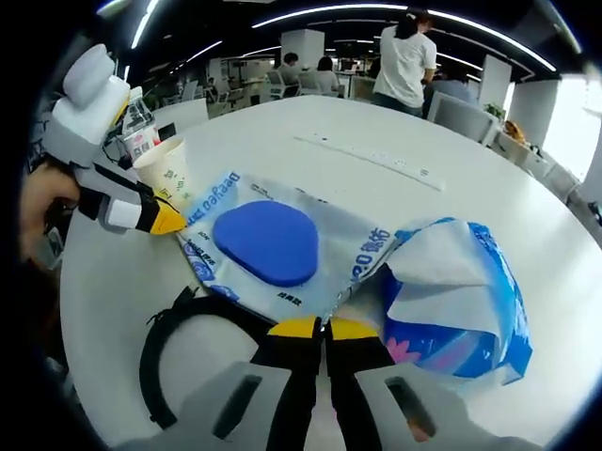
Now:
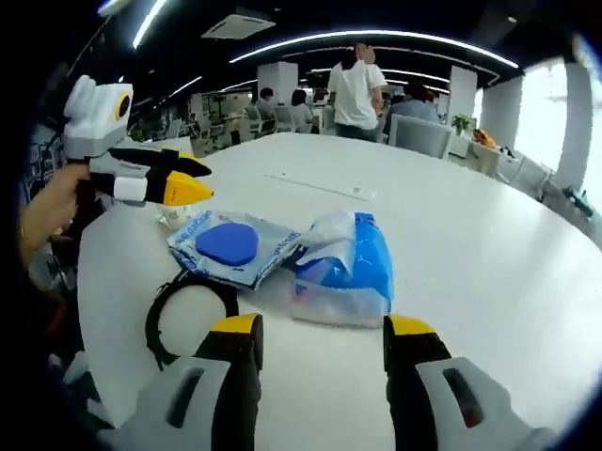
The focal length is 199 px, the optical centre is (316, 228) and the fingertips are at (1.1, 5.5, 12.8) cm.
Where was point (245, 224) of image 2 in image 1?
[294, 206]
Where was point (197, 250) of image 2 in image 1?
[215, 243]
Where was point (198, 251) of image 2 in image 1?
[218, 246]
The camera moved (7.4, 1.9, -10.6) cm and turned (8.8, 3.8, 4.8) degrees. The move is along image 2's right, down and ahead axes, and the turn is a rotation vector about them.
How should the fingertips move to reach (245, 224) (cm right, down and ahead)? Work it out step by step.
Same point in image 1: (294, 206)
Lens distortion: too large to triangulate
Depth ≈ 29.9 cm
Right of the camera ≈ -11.1 cm
Down from the camera ≈ -0.7 cm
From the fingertips = (right, down, depth) − fingertips = (-11.1, -0.7, 29.9) − (1.1, 5.5, 12.8) = (-12.2, -6.2, 17.1) cm
Would closing now pinch that exact spot? no
